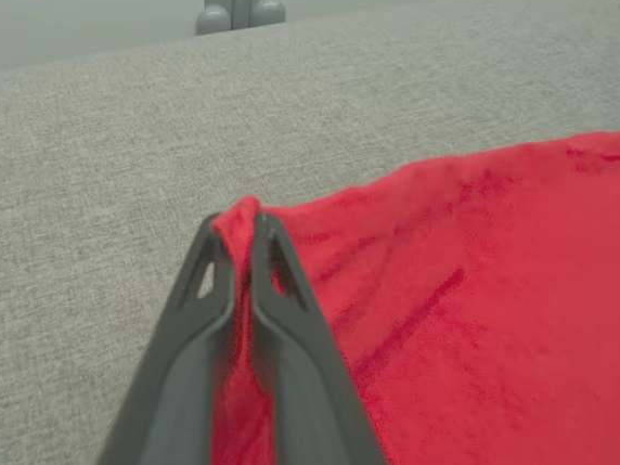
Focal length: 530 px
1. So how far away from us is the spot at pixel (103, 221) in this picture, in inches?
Its depth is about 6.8 inches.
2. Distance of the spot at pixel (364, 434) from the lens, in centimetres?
The spot at pixel (364, 434) sits about 6.5 centimetres away.
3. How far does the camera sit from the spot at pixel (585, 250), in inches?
Its depth is about 7.4 inches.
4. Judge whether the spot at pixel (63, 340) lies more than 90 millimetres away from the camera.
yes
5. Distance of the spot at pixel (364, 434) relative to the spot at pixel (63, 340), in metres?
0.109 metres
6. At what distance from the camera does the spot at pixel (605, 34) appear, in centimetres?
I'd estimate 31.1 centimetres.
